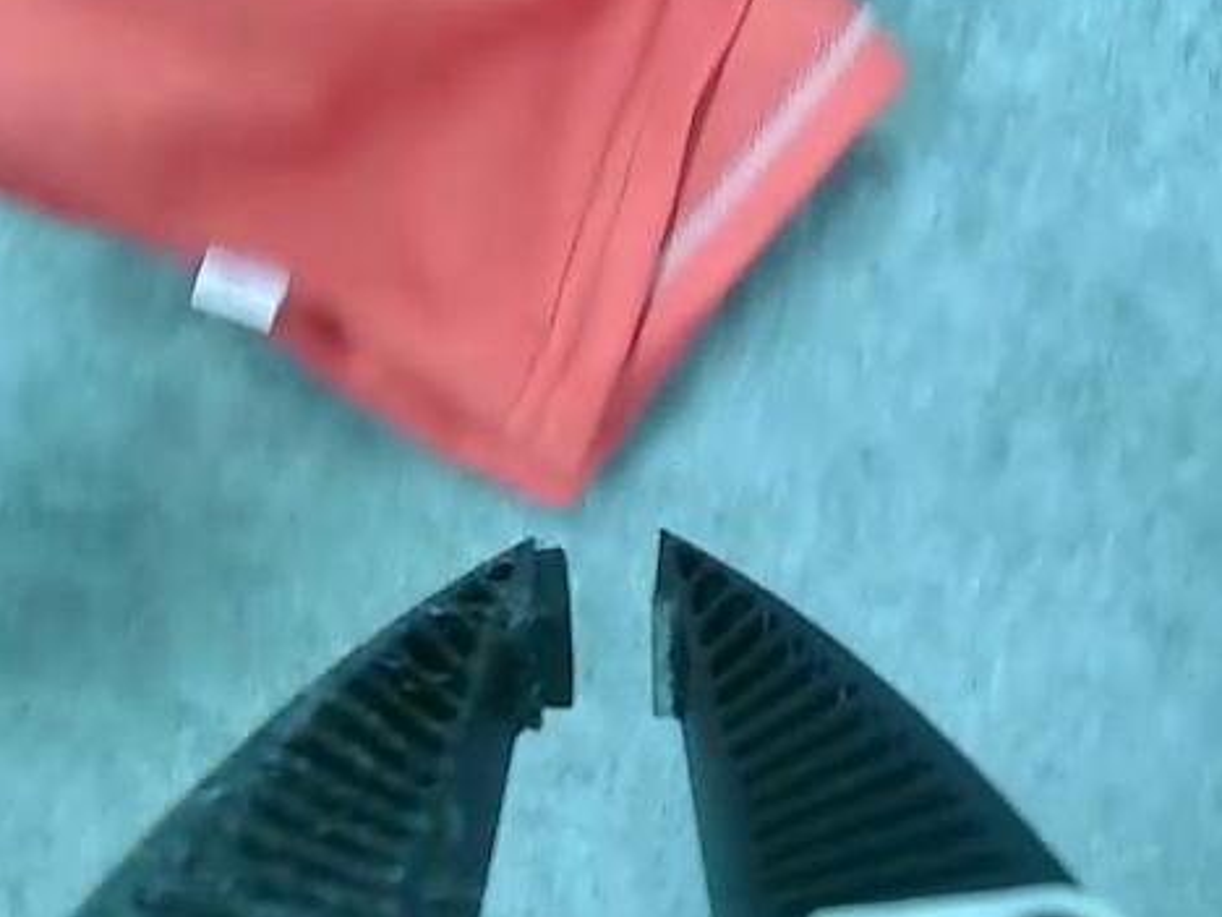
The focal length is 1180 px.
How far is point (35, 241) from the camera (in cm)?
26.4
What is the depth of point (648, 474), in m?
0.274
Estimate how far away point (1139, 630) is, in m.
0.281
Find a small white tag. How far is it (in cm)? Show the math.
Position in the image: (238, 291)
Edge pixels: (200, 274), (281, 303)
Size in the image = sqrt((281 - 200)**2 + (303 - 274)**2) = 86 px
Physical size ~ 1.6 cm
Depth = focal length * physical size / size in the image = 1180 * 1.6 / 86 = 22.0 cm
